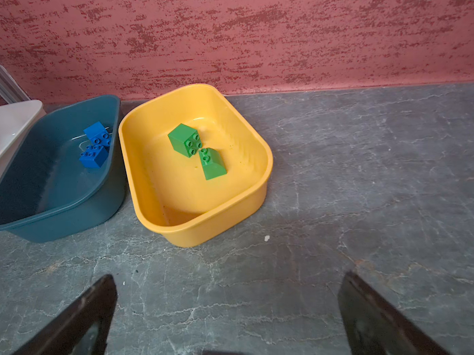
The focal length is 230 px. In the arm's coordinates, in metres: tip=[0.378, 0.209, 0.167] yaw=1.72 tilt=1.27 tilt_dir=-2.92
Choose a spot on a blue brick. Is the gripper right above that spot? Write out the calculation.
Blue brick: pixel (93, 157)
Spot straight below the gripper: (262, 350)
Gap right in the image ~ -0.248 m
Gap up in the image ~ 0.245 m
Image right, in the arm's axes = (cos(yaw), sin(yaw)) = (cos(1.72), sin(1.72)) = (-0.149, 0.989)
Image up, in the arm's axes = (-sin(yaw), cos(yaw)) = (-0.989, -0.149)
Move = gap right * image right + gap up * image up = -0.248 * (-0.149, 0.989) + 0.245 * (-0.989, -0.149) = (-0.205, -0.282) m
Target = tip + move = (0.378, 0.209) + (-0.205, -0.282) = (0.173, -0.073) m
Distance to move = sqrt((-0.205)**2 + (-0.282)**2) = 0.349 m
Lined up (within 0.02 m)? 0.349 >= 0.02, so no
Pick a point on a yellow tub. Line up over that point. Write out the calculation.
Yellow tub: pixel (186, 208)
Spot straight below the gripper: (262, 350)
Gap right in the image ~ -0.082 m
Gap up in the image ~ 0.143 m
Image right, in the arm's axes = (cos(yaw), sin(yaw)) = (cos(1.72), sin(1.72)) = (-0.149, 0.989)
Image up, in the arm's axes = (-sin(yaw), cos(yaw)) = (-0.989, -0.149)
Move = gap right * image right + gap up * image up = -0.082 * (-0.149, 0.989) + 0.143 * (-0.989, -0.149) = (-0.129, -0.102) m
Target = tip + move = (0.378, 0.209) + (-0.129, -0.102) = (0.249, 0.107) m
Distance to move = sqrt((-0.129)**2 + (-0.102)**2) = 0.164 m
Lined up before the move (within 0.02 m)? 0.164 >= 0.02, so no
